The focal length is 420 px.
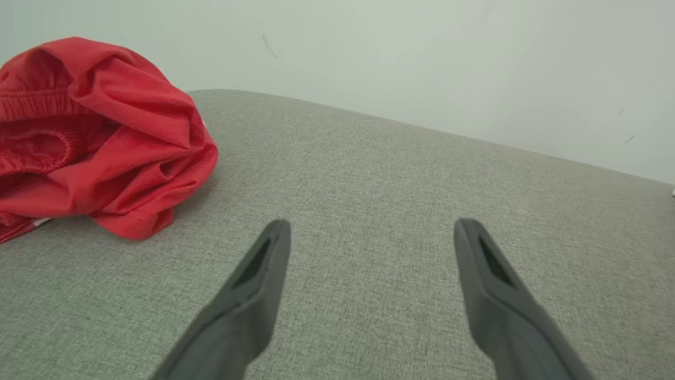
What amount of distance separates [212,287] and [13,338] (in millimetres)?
92

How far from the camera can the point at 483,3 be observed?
53.9 centimetres

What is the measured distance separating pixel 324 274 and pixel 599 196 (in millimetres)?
273

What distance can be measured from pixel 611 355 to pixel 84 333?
0.269 meters

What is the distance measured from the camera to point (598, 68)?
542 mm

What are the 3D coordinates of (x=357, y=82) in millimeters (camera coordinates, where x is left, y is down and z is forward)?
(-29, -162, 624)

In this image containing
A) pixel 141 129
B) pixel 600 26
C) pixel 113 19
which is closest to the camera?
pixel 141 129

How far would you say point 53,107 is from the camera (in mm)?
244

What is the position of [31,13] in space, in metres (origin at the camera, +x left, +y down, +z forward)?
(0.504, -0.292, 0.694)

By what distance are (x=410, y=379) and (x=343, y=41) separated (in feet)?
1.672

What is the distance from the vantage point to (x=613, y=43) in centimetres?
52.4

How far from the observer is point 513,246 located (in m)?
0.274

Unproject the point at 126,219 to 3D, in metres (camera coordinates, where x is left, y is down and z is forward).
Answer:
(0.122, 0.017, 0.246)

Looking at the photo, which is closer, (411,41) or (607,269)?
(607,269)

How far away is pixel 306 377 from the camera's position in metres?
0.193

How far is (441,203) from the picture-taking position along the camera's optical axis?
308mm

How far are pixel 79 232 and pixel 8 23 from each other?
2.233 ft

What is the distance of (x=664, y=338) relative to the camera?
0.729 ft

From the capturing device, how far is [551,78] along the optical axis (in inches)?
22.08

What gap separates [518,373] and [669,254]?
0.309 metres

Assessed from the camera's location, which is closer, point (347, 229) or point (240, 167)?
point (347, 229)

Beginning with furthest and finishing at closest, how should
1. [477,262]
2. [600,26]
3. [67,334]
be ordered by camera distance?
[600,26]
[67,334]
[477,262]

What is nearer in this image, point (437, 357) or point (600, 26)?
point (437, 357)
